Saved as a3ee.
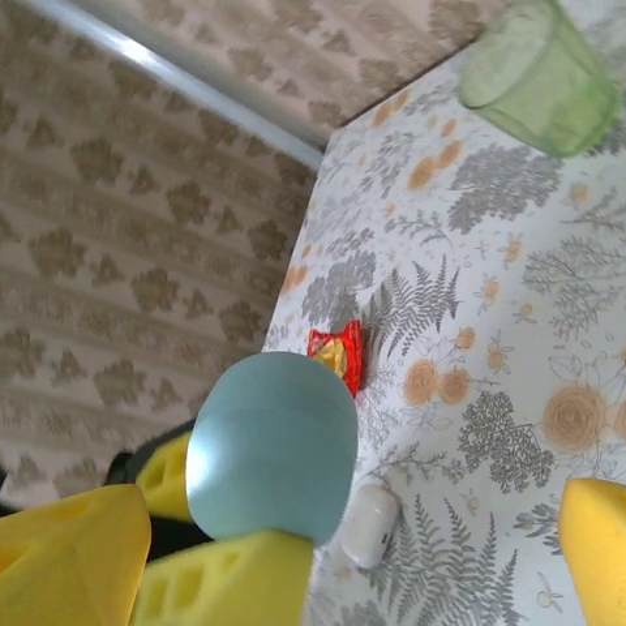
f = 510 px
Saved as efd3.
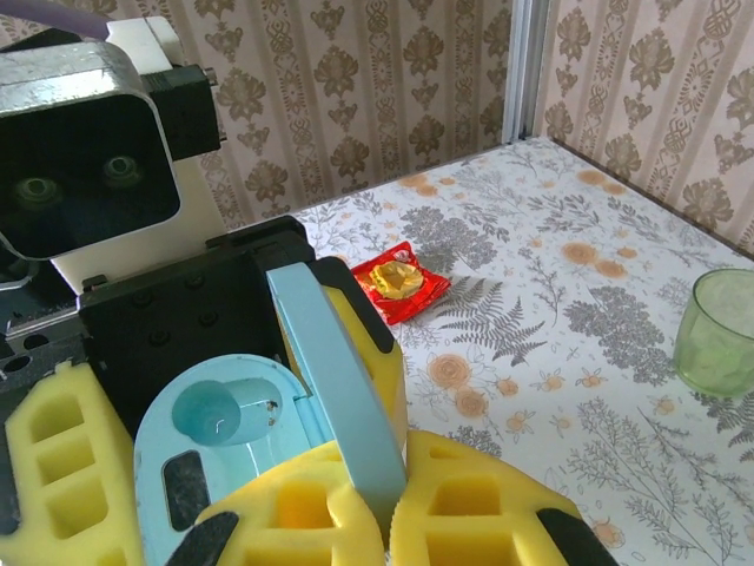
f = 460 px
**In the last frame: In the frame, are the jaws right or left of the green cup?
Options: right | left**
left

